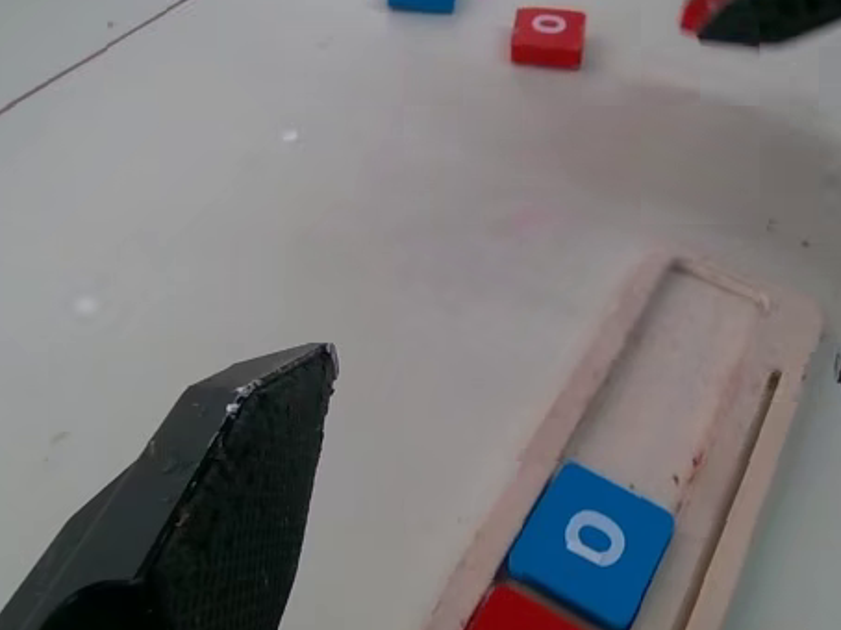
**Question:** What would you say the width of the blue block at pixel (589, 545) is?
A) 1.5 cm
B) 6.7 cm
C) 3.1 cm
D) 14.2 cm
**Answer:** C

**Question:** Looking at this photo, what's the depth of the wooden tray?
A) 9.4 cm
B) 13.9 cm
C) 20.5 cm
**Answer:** C

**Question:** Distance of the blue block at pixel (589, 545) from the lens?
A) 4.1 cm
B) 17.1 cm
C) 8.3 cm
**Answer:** B

